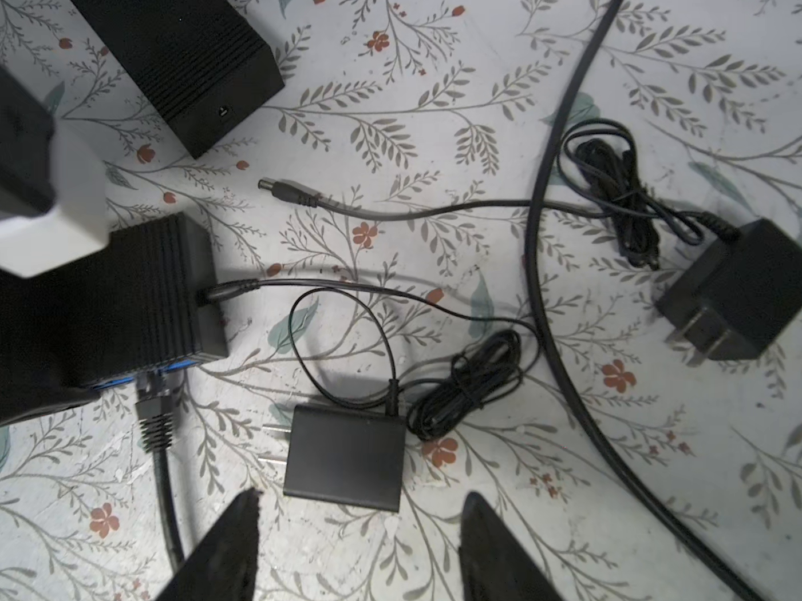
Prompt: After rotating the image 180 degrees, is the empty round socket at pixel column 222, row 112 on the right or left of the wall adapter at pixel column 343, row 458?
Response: right

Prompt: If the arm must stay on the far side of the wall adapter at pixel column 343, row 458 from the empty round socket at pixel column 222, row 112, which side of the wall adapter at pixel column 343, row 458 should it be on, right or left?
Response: right

